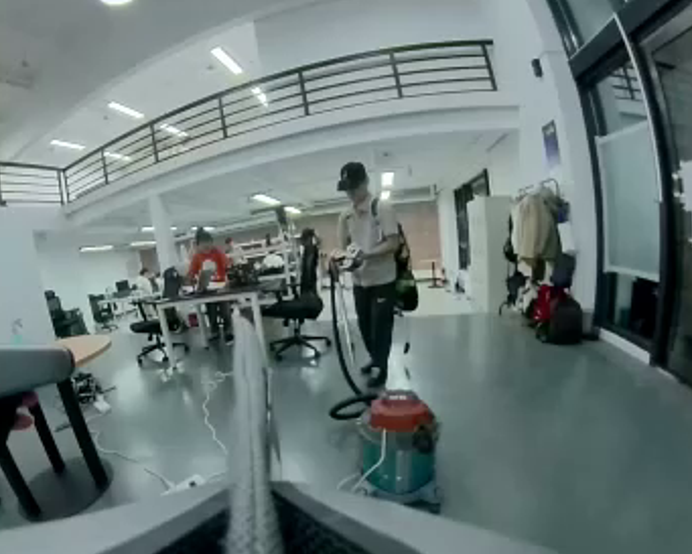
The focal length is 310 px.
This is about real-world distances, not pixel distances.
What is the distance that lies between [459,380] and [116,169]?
6494 mm

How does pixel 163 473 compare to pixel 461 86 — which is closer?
pixel 163 473

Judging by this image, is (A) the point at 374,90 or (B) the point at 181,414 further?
(A) the point at 374,90

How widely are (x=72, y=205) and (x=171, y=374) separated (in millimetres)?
5041

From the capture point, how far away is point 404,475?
106.0cm

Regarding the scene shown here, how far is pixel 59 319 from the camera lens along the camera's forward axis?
4757 millimetres

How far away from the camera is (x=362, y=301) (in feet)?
8.015

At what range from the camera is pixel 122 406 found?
6.358 feet

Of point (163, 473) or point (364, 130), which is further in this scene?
point (364, 130)

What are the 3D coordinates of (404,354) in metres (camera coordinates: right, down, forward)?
(0.586, 0.729, 2.968)

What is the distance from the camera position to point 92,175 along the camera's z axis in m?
5.012

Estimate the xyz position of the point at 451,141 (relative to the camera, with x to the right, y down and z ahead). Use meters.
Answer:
(1.615, -2.019, 4.600)

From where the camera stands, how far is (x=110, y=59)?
4.332 meters

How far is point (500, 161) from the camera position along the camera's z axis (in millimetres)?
4926

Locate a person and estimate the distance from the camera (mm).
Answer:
[368,293], 2390 mm

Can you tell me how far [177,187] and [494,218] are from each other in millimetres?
4946

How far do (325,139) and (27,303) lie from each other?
4768mm

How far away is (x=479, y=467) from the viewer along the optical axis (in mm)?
1307
